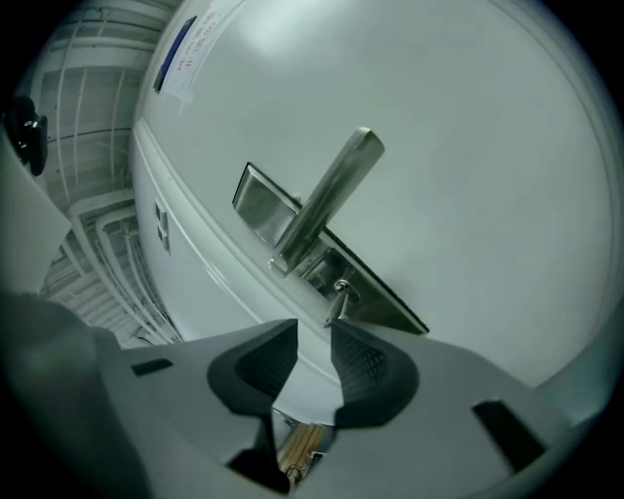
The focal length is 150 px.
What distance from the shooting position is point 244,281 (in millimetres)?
253

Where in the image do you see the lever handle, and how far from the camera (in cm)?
(331,190), 8.4 cm

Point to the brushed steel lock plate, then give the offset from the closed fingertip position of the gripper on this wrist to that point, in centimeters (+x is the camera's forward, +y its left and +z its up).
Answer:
[265,203], offset (6.5, 5.0, 10.9)

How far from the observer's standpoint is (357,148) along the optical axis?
6.7 centimetres

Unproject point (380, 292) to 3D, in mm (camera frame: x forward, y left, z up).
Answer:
(153, -77, -49)

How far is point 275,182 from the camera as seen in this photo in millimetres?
163

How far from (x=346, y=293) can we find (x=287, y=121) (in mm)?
209

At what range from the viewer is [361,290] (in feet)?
0.530

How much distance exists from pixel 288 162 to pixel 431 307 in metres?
0.237

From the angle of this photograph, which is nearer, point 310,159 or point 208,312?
point 310,159

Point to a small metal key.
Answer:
(338, 300)

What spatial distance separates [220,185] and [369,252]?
0.237m

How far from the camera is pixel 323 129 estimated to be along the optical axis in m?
0.121

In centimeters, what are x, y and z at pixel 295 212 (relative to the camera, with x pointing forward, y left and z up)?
(15.9, 1.8, 4.0)

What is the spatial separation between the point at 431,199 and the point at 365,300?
0.422 ft

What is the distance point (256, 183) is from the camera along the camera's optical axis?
0.167m

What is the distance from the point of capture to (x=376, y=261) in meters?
0.150

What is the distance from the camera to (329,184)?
0.081 metres

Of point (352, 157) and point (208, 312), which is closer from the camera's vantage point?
point (352, 157)
